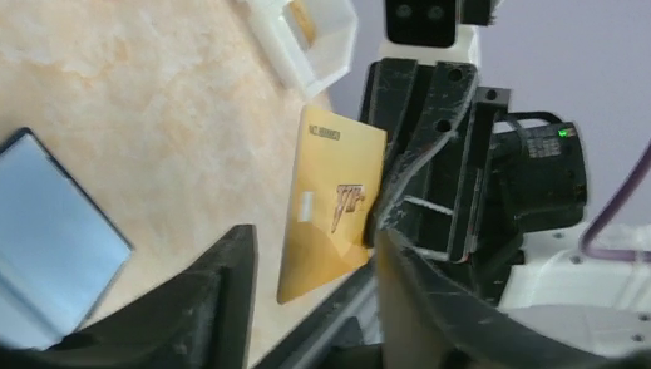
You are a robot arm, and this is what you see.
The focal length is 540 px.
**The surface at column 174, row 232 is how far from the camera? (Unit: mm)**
414 mm or so.

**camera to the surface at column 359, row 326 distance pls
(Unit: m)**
The depth is 0.688 m.

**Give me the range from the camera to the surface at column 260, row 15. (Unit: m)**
Looks like 0.586 m.

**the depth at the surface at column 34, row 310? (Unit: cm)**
About 28.1 cm.

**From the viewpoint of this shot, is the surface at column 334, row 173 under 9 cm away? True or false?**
False.

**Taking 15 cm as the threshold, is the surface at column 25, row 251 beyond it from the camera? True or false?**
True.

